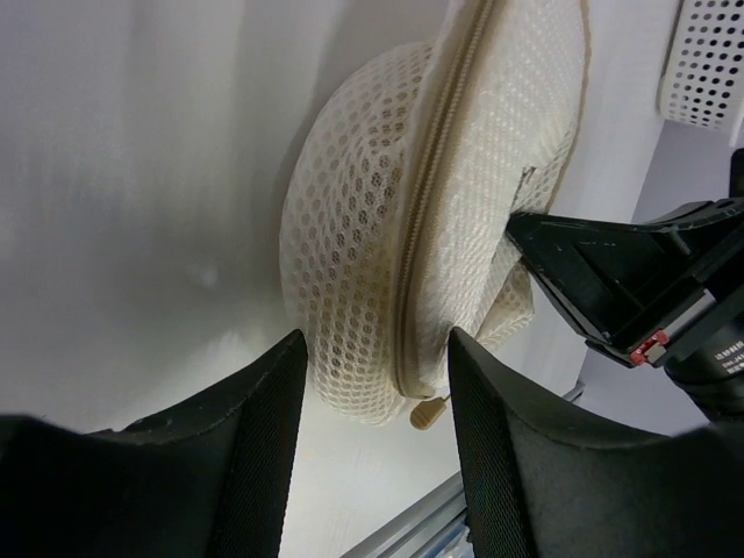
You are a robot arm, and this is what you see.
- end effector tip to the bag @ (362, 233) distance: 1.7 in
